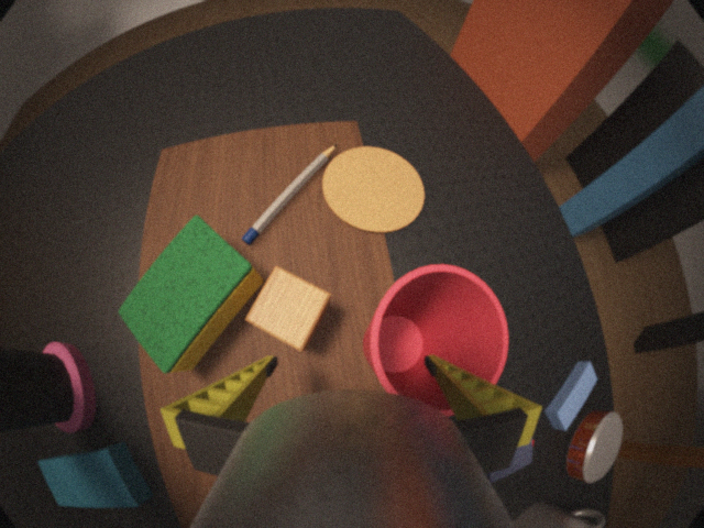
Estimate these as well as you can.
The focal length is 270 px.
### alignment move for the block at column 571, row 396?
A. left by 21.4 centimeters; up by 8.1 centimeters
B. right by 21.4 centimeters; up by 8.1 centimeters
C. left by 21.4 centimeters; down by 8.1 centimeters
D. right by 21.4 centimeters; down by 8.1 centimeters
D

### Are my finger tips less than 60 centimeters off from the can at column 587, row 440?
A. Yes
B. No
A

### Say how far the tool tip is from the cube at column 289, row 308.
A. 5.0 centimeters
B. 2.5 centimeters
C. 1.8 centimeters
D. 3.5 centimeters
A

